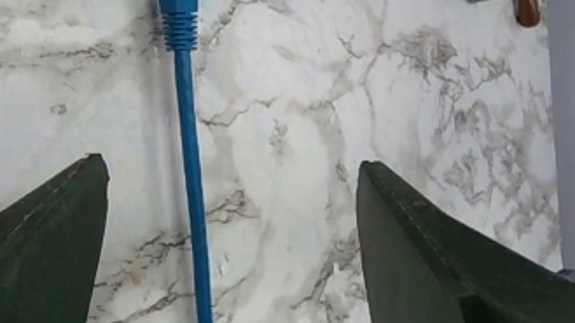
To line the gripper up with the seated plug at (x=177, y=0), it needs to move 24 mm to the left.
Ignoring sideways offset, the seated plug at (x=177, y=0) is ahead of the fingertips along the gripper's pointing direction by 104 mm.
